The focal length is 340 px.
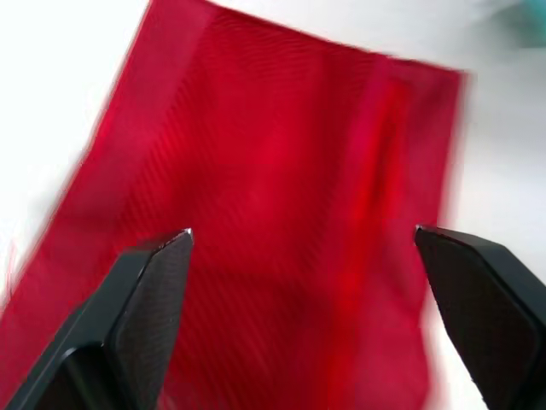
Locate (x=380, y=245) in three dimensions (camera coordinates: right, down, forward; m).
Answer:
(0.046, 0.016, 0.146)

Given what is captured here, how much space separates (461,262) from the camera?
0.078m

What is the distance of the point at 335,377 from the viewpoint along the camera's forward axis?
131 mm

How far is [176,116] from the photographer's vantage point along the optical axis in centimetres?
17.8

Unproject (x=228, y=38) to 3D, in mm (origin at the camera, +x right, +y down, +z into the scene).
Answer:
(-27, -98, 195)

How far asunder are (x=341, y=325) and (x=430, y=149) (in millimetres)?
92

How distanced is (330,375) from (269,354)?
0.025 meters

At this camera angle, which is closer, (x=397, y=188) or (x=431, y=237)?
(x=431, y=237)

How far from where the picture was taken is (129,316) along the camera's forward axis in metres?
0.060

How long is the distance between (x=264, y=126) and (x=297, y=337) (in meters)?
0.100

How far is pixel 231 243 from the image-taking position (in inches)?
5.89

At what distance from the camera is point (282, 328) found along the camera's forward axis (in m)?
0.138

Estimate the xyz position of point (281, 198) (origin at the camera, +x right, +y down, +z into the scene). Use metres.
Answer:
(0.003, -0.004, 0.155)

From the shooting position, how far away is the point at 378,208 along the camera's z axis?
15.3 centimetres

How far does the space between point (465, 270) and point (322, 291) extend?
7.3cm

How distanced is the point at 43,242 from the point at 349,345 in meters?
0.146

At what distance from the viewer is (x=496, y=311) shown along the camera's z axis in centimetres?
6.6

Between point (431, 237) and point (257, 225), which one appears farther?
point (257, 225)

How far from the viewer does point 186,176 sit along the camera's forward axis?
0.539 ft
